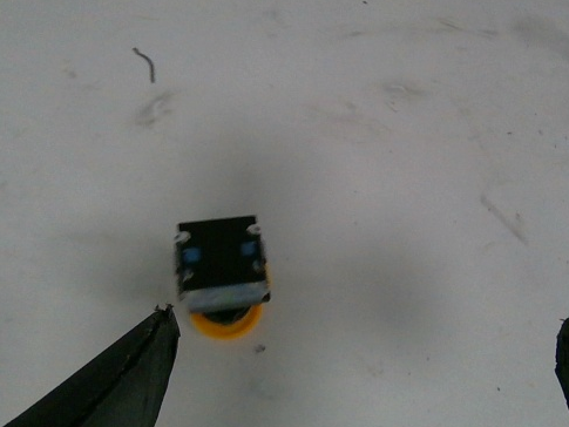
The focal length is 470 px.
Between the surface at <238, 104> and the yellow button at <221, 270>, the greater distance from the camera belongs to the surface at <238, 104>.
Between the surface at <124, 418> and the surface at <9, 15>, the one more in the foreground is the surface at <124, 418>.
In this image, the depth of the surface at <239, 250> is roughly 18.9 centimetres.
